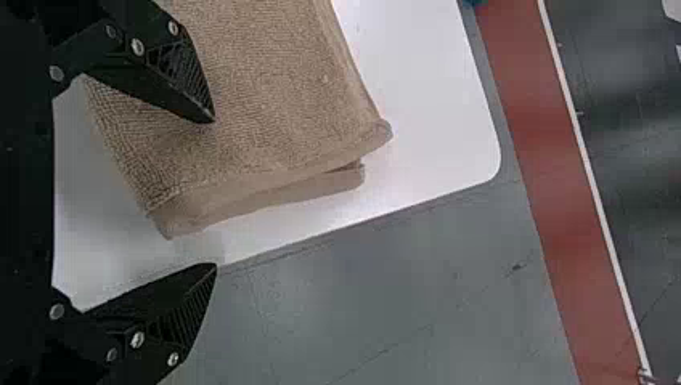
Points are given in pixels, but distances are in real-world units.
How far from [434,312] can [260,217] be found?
1.34 metres

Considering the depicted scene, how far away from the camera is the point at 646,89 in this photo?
3515 millimetres

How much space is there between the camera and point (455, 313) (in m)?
1.46

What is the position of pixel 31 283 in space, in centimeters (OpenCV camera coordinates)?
(-8.4, 2.5, 9.2)

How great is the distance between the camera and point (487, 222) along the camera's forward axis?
1.68 meters

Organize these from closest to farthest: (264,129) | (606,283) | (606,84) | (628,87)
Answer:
1. (264,129)
2. (606,283)
3. (606,84)
4. (628,87)

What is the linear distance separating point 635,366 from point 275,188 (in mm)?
2977

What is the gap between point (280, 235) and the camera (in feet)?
0.75

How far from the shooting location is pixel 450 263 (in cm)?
149.5

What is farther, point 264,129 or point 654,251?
point 654,251

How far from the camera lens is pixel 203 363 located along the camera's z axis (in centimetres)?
93.9

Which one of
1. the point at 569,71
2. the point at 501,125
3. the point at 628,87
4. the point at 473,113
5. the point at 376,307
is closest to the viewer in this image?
the point at 473,113

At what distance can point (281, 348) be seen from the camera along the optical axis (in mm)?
1059

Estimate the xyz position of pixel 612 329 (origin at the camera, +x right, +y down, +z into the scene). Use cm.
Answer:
(166.8, 86.7, 215.8)

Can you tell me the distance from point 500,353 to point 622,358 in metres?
1.21

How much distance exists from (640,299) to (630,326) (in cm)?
28.5

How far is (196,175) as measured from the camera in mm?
201

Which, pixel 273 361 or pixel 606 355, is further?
pixel 606 355

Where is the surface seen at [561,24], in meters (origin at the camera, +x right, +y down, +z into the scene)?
(1.631, -1.259, 2.612)

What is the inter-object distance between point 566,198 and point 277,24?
238.0 centimetres

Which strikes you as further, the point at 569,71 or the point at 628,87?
the point at 628,87

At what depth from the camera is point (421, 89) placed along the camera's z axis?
1.095ft

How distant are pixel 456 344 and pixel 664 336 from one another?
2201 millimetres
